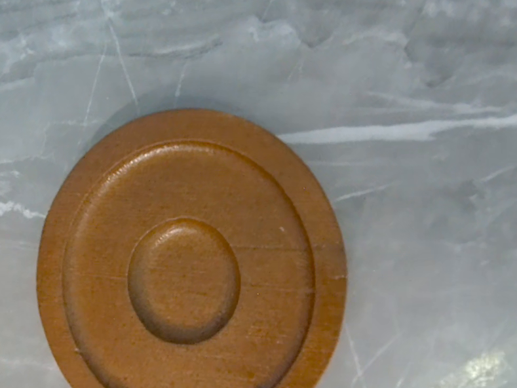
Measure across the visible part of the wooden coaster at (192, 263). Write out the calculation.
Actual size: about 10.9 cm
Opposite edges: (37, 280), (346, 280)
Size in pixels = 346 - 37 = 309 px
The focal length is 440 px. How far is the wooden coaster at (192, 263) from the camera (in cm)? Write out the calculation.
Distance from the camera = focal length * actual size / size in pixels = 440 * 10.9 / 309 = 15.5 cm
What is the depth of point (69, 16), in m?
0.173
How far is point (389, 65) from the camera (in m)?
0.145
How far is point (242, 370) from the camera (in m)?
0.147
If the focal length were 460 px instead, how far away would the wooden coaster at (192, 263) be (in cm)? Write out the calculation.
Distance from the camera = focal length * actual size / size in pixels = 460 * 10.9 / 309 = 16.2 cm
